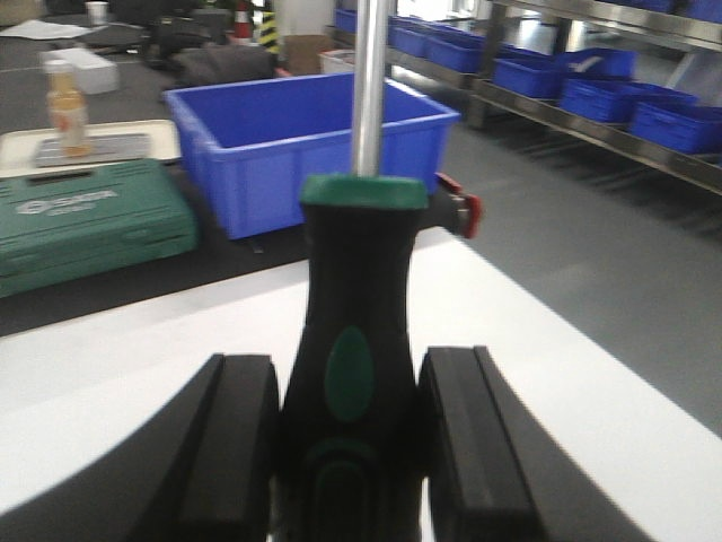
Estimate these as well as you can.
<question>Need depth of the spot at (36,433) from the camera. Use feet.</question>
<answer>2.2 ft.</answer>
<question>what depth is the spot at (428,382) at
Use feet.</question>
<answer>0.3 ft.</answer>
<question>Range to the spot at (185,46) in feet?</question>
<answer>6.4 ft.</answer>
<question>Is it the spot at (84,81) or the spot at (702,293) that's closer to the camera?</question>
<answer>The spot at (84,81).</answer>
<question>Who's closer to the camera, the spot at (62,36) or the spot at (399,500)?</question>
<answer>The spot at (399,500).</answer>
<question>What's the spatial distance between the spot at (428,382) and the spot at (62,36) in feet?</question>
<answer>8.5 ft.</answer>
